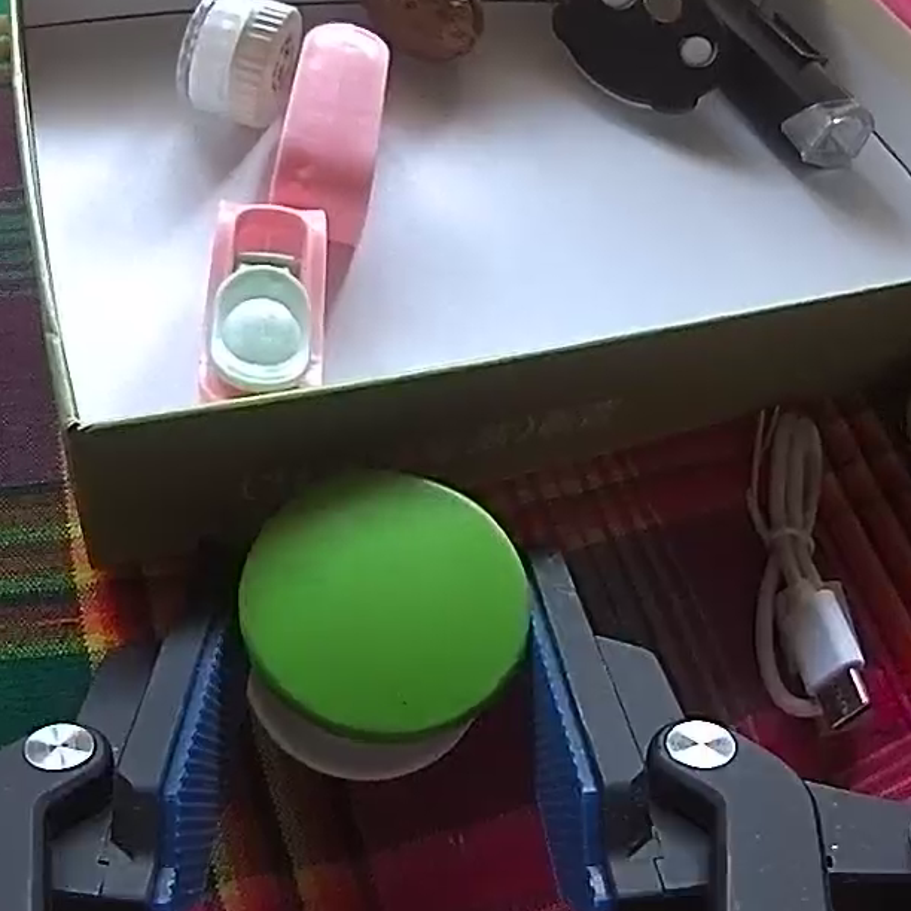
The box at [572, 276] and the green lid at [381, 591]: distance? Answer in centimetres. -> 9.8 cm
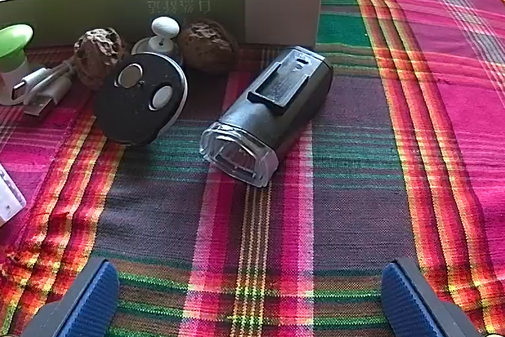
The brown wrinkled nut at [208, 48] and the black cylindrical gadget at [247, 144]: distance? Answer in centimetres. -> 6.2 cm
